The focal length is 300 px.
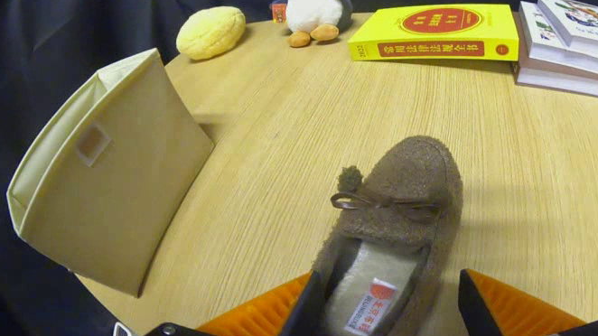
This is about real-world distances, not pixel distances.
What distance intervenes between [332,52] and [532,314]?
20.37 inches

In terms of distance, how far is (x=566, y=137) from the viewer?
230 millimetres

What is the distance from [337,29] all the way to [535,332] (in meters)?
0.569

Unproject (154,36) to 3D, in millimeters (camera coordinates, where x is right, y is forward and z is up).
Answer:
(-572, 889, 514)

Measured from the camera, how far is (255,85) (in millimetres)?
492

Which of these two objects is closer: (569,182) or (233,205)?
(569,182)

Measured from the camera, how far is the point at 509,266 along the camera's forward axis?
0.595ft

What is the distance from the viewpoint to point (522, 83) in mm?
304

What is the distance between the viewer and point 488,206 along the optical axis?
223 millimetres

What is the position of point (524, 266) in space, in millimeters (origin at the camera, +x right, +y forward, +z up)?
(173, 175, -97)

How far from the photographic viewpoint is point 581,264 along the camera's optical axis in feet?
0.488

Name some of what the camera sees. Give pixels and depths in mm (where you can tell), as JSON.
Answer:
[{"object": "beige storage box", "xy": [107, 173]}, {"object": "brown shoe", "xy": [391, 247], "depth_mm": 167}, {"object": "yellow book", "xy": [434, 33], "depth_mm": 353}]

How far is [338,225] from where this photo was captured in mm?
185

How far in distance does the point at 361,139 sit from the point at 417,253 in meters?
0.196

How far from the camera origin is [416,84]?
1.201 ft

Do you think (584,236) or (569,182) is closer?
(584,236)

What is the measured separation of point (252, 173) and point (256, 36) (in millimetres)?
487

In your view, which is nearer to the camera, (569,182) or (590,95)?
(569,182)
